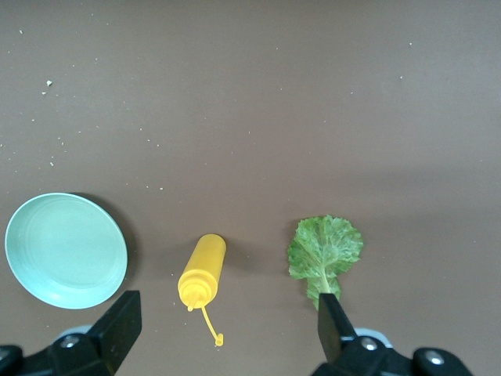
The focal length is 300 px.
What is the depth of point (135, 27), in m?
0.434
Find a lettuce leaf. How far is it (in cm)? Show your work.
Location: (326, 246)
Edge pixels: (290, 244), (345, 271)
Apparent size = √((345 - 290)² + (271 - 244)²) = 61 px
Physical size ≈ 9.9 cm
Depth = focal length · physical size / apparent size = 300 · 9.9 / 61 = 48.7 cm
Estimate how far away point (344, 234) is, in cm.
47.2
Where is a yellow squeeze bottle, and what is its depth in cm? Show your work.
Location: (197, 285)
Edge pixels: (177, 288), (217, 290)
Apparent size = √((217 - 177)² + (290 - 288)²) = 40 px
Physical size ≈ 4.6 cm
Depth = focal length · physical size / apparent size = 300 · 4.6 / 40 = 34.5 cm
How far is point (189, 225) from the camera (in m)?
0.491
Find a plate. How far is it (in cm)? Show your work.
Location: (66, 248)
Edge pixels: (11, 219), (121, 282)
Apparent size = √((121 - 11)² + (282 - 219)²) = 127 px
Physical size ≈ 19.9 cm
Depth = focal length · physical size / apparent size = 300 · 19.9 / 127 = 47.0 cm
